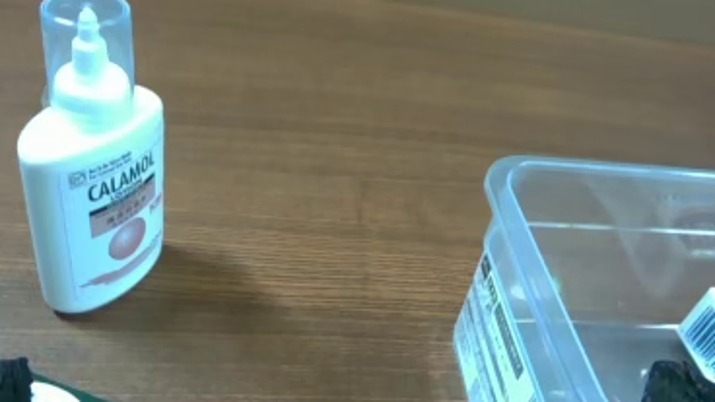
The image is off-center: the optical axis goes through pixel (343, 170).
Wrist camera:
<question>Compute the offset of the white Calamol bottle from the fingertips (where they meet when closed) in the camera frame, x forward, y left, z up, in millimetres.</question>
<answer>(134, 90, 44)</answer>
